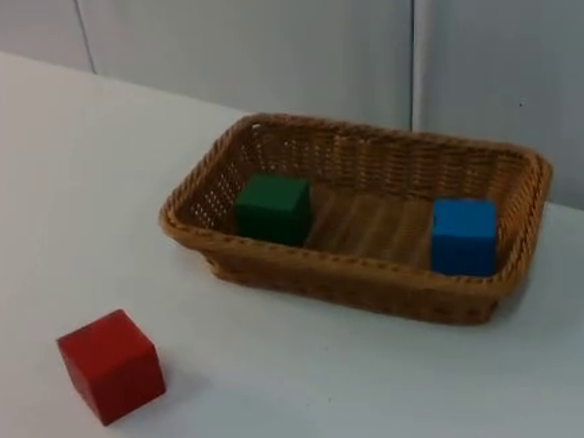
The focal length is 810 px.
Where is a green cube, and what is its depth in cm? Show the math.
Position in the image: (273, 205)
Edge pixels: (235, 204), (310, 214)
Size in the image = sqrt((310 - 235)^2 + (214 - 204)^2) = 76 px
Physical size ≈ 6.3 cm
Distance = focal length * physical size / size in the image = 810 * 6.3 / 76 = 67.1 cm
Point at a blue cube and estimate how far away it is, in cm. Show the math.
Position in the image: (464, 223)
Edge pixels: (431, 236), (495, 239)
Size in the image = sqrt((495 - 431)^2 + (239 - 236)^2) = 64 px
Physical size ≈ 4.9 cm
Distance = focal length * physical size / size in the image = 810 * 4.9 / 64 = 62.0 cm
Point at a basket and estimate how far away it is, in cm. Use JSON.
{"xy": [378, 178], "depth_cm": 74.9}
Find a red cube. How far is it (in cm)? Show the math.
Position in the image: (110, 356)
Edge pixels: (92, 323), (134, 407)
Size in the image = sqrt((134 - 92)^2 + (407 - 323)^2) = 94 px
Physical size ≈ 6.5 cm
Distance = focal length * physical size / size in the image = 810 * 6.5 / 94 = 56.0 cm
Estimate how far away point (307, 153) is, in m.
0.76
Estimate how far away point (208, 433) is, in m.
0.56
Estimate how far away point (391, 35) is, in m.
0.76
